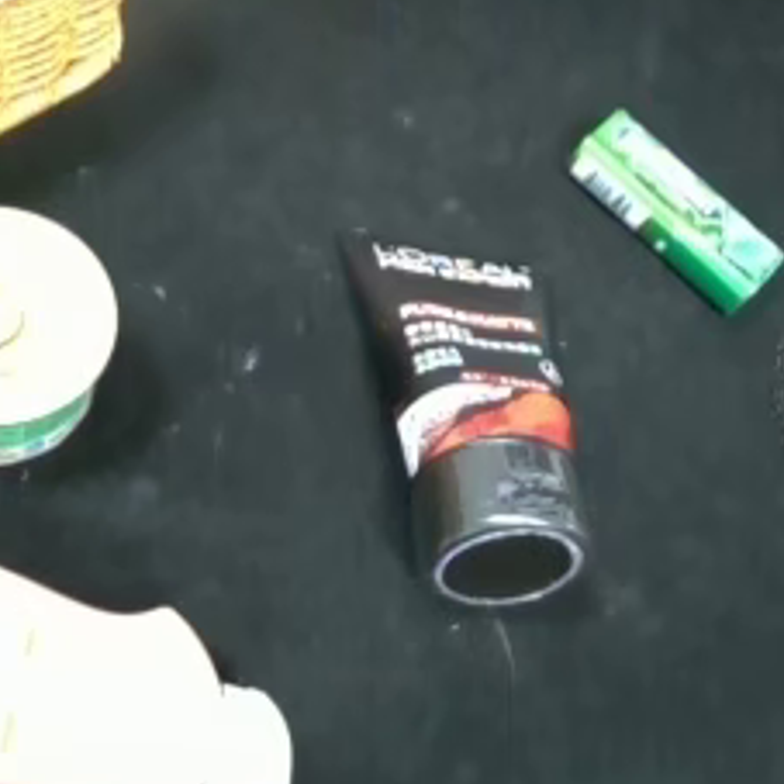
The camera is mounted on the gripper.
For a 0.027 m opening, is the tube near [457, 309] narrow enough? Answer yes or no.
No

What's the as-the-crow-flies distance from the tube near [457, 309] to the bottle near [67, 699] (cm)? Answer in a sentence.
From the tube near [457, 309] to the bottle near [67, 699] it is 16.8 cm.

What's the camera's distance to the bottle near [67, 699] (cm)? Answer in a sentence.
The bottle near [67, 699] lies at roughly 26.5 cm from the camera.

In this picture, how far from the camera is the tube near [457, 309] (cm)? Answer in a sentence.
From the lens, the tube near [457, 309] is about 34.8 cm away.

